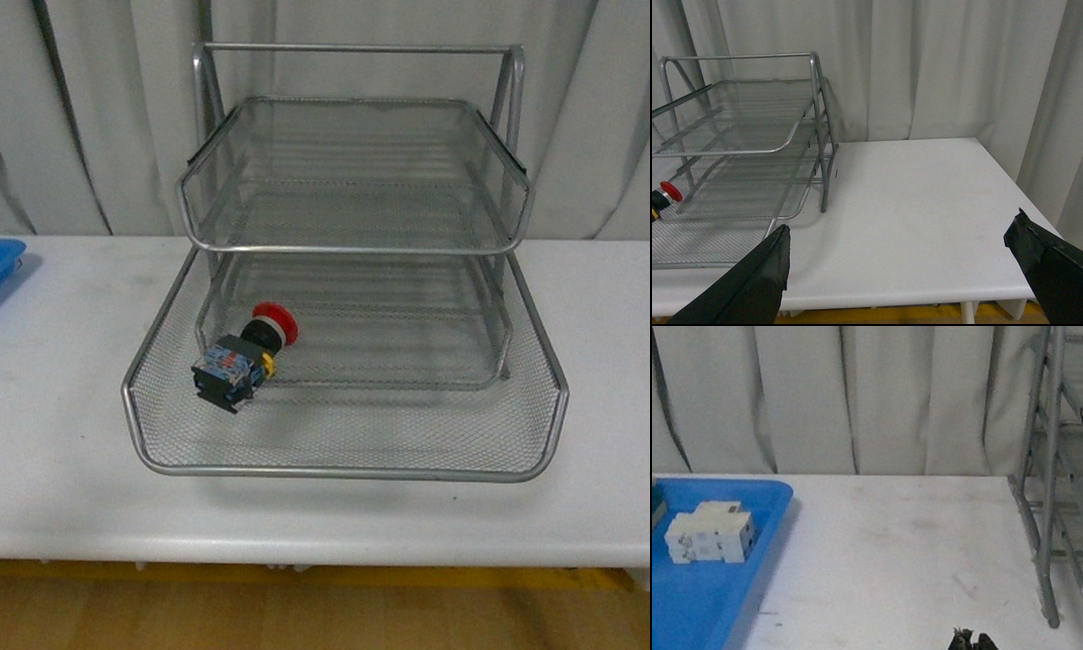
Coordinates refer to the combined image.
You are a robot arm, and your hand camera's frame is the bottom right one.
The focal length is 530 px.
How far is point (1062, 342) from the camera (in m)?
0.44
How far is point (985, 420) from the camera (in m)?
0.66
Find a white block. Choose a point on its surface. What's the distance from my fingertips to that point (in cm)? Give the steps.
Where the fingertips would meet: pixel (962, 632), depth: about 10.2 cm
White block: pixel (712, 534), depth: about 52.1 cm
Ahead = object depth - fingertip depth = 52.1 - 10.2 = 41.9 cm
Right of the fingertips: about -21.0 cm
Down from the fingertips: about -0.9 cm
Distance = sqrt(ahead^2 + right^2 + down^2) = sqrt(41.9^2 + (-21.0)^2 + (-0.9)^2) = 46.9 cm
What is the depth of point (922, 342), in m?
0.59
